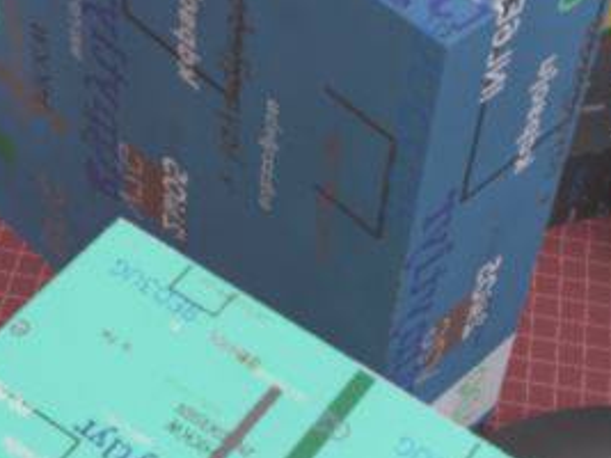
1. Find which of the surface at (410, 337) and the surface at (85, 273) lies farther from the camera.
It's the surface at (410, 337).
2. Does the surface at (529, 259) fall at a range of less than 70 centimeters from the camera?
yes
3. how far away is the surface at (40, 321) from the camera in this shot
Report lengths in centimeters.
About 25.4 centimeters.
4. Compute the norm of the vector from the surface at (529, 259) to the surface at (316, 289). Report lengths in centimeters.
About 6.2 centimeters.
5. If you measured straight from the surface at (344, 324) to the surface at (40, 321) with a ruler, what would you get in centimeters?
Best guess: 13.5 centimeters.
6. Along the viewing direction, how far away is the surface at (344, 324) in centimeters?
It's roughly 37.8 centimeters from the lens.
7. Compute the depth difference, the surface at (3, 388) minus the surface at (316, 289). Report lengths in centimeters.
Roughly -13.4 centimeters.
